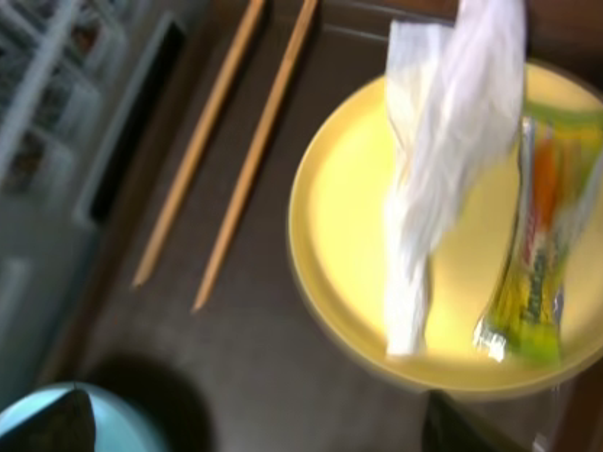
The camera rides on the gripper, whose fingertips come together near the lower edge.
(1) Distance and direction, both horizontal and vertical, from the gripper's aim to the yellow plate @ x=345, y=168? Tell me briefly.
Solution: Just 0.055 metres right and 0.003 metres up.
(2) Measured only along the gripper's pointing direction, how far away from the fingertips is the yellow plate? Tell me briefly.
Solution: Approx. 0.210 metres.
